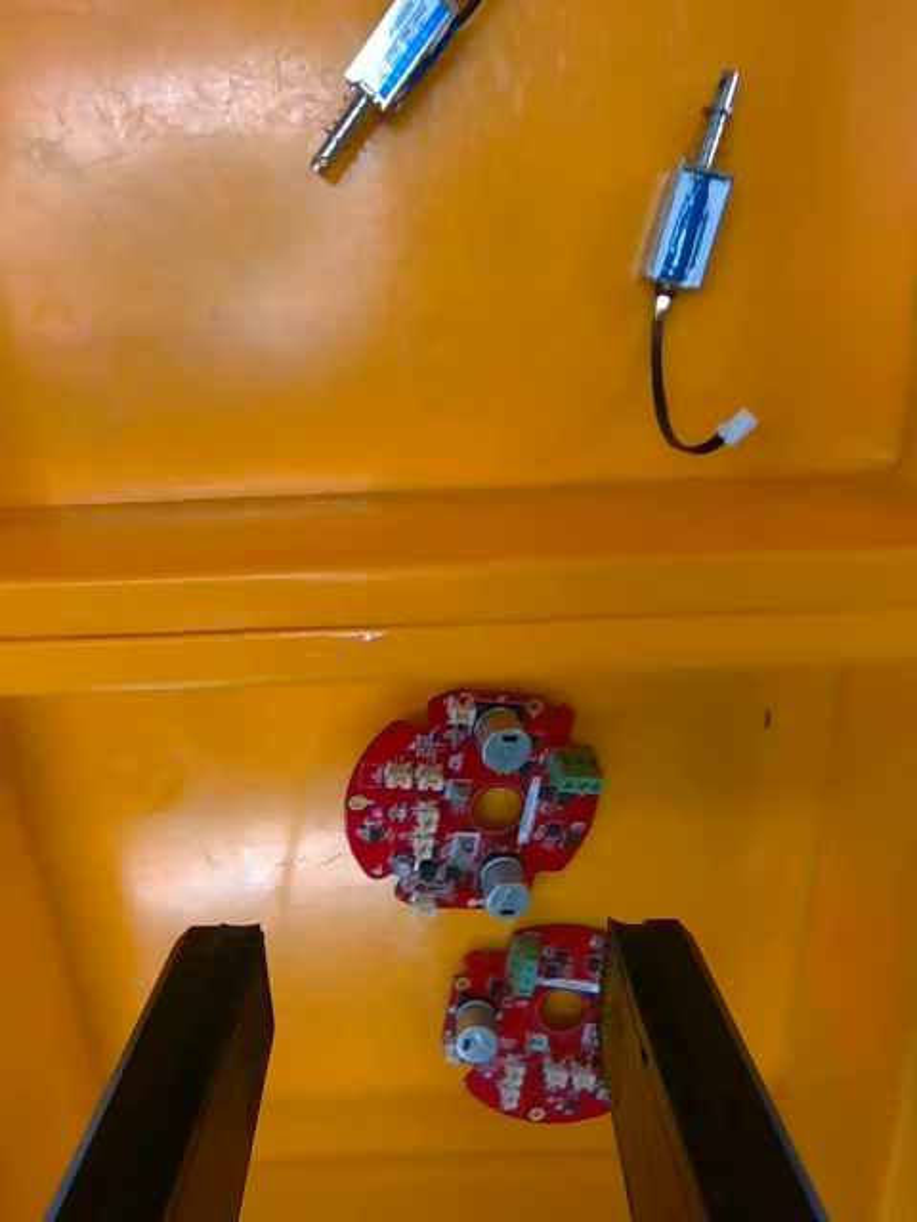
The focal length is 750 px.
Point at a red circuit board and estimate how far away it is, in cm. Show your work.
Pixel: (411, 804)
Opposite edges: (348, 831), (547, 776)
Apparent span = √((547 − 348)² + (831 − 776)²) = 206 px
Real span ≈ 7.3 cm
Distance from the camera = focal length × real span / apparent span = 750 × 7.3 / 206 = 26.6 cm
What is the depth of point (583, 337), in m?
0.224
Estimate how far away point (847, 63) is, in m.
0.199
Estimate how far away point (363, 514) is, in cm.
22.4
